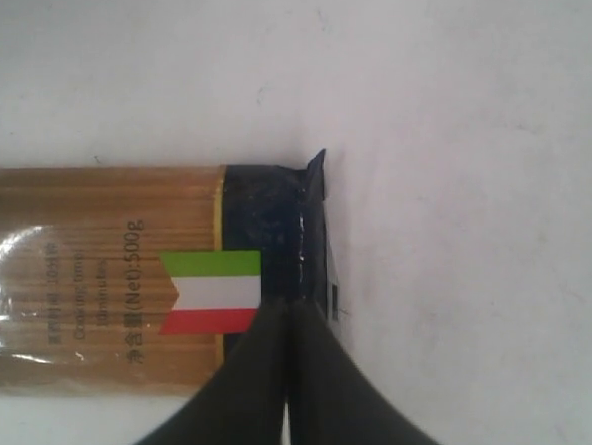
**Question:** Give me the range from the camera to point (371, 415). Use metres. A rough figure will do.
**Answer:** 0.07

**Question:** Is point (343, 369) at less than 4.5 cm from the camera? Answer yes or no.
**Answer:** No.

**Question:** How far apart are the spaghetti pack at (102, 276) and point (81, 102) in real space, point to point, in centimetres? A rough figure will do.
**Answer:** 7

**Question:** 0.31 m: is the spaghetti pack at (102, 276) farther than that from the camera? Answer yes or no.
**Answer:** No.

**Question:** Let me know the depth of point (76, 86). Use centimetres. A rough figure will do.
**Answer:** 20

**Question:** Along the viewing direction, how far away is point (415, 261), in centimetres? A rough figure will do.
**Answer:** 20

